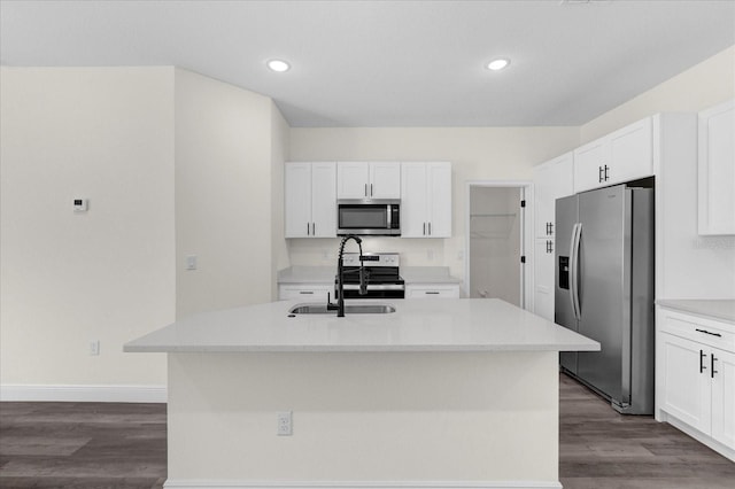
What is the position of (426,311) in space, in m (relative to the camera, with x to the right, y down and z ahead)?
(0.33, 0.38, 2.27)

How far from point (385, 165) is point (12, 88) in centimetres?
332

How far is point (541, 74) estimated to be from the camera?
3303 millimetres

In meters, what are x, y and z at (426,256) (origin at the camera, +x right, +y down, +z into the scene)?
(0.70, 0.14, 4.80)

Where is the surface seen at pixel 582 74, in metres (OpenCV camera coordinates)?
(1.76, -1.40, 3.30)

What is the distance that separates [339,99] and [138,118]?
174 cm

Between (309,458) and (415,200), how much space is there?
121 inches

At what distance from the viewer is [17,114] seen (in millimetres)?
3268

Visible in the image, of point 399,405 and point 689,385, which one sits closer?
point 399,405

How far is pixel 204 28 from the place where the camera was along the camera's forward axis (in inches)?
104

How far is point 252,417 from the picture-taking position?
1952mm

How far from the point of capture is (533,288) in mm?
4656

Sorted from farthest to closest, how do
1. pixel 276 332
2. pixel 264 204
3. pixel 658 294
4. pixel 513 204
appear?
pixel 513 204 > pixel 264 204 > pixel 658 294 > pixel 276 332

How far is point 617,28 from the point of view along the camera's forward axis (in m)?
2.58

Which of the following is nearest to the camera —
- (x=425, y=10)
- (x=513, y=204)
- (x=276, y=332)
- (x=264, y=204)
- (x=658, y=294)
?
(x=276, y=332)

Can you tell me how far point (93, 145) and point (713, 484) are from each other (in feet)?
15.3

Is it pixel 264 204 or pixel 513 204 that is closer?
pixel 264 204

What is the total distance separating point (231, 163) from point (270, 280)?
1.13 meters

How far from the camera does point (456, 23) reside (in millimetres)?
2561

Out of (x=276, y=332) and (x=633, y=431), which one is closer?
(x=276, y=332)

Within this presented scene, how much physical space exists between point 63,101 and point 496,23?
3.36 m

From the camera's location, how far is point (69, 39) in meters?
2.82

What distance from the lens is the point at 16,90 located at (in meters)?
3.27
